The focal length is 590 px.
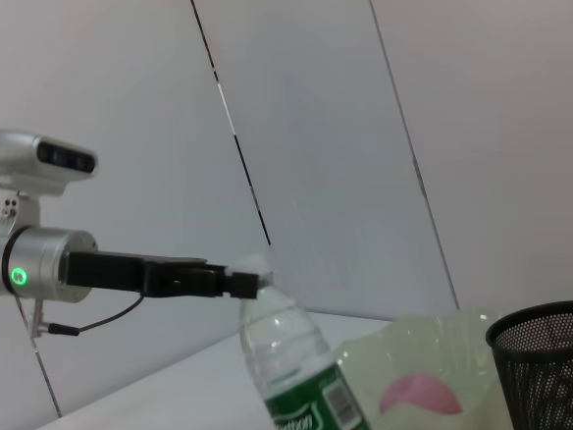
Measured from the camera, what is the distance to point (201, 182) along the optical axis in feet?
3.302

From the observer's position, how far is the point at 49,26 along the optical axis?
2.967 feet

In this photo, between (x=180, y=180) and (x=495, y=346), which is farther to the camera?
(x=180, y=180)

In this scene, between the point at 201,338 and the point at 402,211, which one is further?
the point at 201,338

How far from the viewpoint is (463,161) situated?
0.636 meters

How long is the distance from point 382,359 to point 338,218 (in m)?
0.287

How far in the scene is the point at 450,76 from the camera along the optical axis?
2.013ft

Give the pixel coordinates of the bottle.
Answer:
(302, 385)

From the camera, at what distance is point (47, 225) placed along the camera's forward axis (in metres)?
0.901

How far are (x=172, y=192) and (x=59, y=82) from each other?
238 millimetres

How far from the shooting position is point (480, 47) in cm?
57.5

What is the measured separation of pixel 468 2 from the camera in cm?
57.0

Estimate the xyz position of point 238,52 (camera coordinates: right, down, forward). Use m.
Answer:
(-0.075, -0.255, 0.934)

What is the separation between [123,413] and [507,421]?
54.6 cm

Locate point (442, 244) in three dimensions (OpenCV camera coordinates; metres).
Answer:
(0.184, 0.035, 0.701)

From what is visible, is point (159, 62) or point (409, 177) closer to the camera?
point (409, 177)

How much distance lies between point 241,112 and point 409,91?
1.257ft

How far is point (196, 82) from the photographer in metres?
1.003
